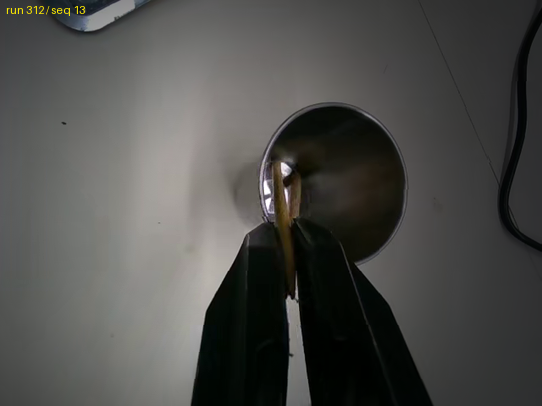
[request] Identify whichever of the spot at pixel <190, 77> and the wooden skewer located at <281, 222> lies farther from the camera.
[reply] the spot at pixel <190, 77>
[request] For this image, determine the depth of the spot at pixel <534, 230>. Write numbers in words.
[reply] two hundred ninety-six millimetres
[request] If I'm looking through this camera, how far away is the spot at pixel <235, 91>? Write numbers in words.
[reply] one hundred ninety-six millimetres
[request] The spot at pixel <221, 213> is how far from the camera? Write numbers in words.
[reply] one hundred eighty-eight millimetres
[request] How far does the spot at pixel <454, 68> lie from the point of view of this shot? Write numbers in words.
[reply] two hundred seventy-five millimetres
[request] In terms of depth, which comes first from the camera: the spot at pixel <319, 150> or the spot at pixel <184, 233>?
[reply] the spot at pixel <319, 150>
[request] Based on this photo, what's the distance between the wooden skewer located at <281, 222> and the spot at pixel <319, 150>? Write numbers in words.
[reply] sixty-four millimetres
